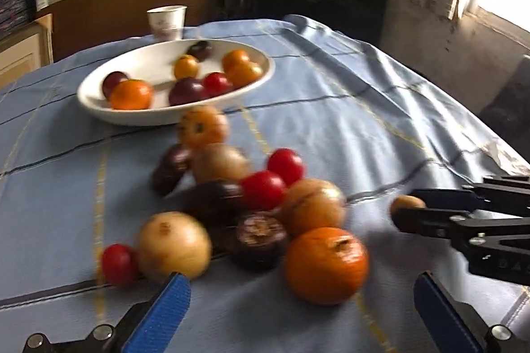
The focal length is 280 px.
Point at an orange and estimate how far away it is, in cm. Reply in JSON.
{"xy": [326, 262], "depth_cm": 14.0}
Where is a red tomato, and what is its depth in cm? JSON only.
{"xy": [283, 161], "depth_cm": 21.1}
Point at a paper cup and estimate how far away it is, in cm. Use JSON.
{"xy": [166, 21], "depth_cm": 39.2}
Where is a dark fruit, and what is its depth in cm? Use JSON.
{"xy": [189, 90], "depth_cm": 24.2}
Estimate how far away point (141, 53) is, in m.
0.341
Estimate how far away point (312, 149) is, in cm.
26.8
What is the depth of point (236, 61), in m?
0.313
